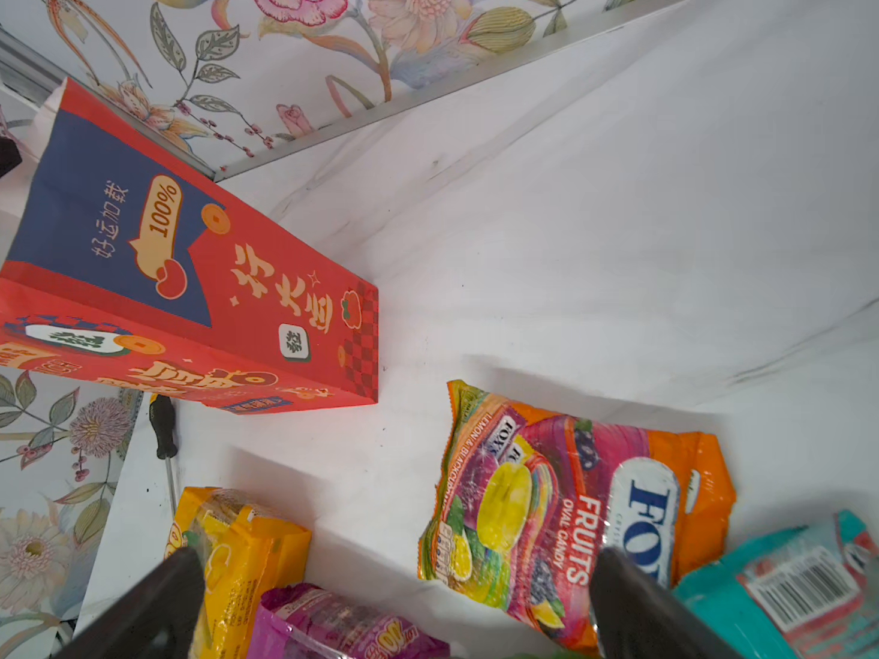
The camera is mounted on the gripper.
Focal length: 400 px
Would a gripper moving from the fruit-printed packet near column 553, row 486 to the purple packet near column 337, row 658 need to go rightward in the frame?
No.
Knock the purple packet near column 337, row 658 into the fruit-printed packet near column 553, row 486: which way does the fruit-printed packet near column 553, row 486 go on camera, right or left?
Right.
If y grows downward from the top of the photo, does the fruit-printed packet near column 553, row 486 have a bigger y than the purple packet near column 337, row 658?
No.
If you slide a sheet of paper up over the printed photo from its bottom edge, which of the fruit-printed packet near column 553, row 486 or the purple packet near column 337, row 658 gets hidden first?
The purple packet.
